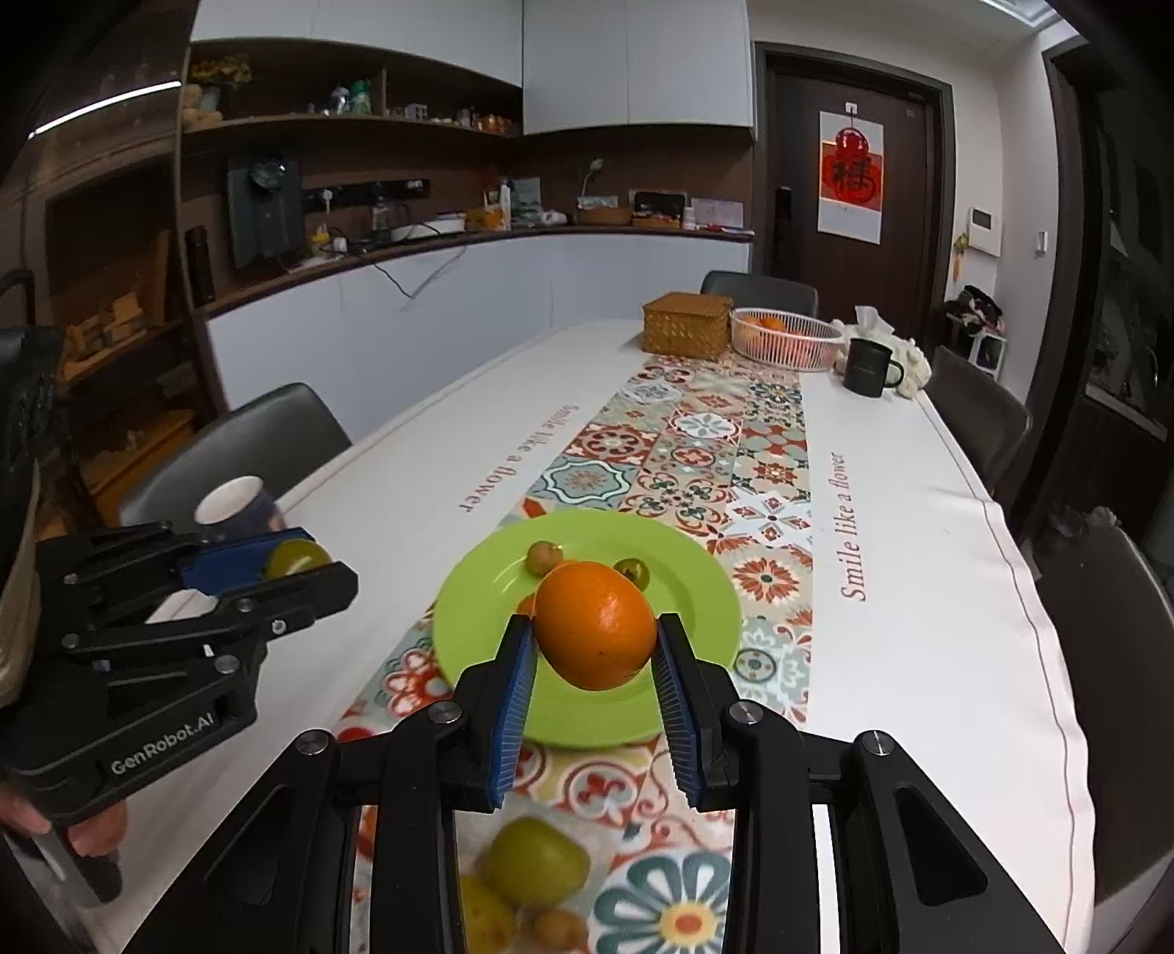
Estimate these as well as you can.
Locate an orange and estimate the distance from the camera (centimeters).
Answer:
column 595, row 637, 9.7 centimeters
